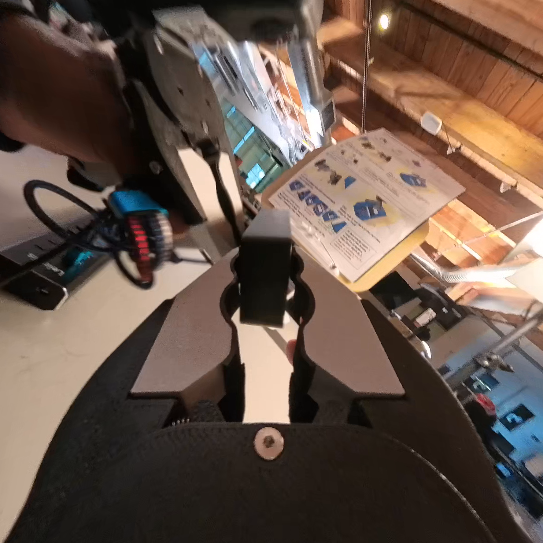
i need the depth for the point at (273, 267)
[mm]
roughly 118 millimeters
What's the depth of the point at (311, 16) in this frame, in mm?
roughly 116 millimeters
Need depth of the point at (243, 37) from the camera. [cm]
roughly 13.7 centimeters
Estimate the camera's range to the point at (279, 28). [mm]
roughly 124 millimeters
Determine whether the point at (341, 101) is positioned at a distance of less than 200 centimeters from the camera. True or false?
false
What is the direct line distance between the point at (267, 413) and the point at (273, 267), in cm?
roughly 22.0 centimeters
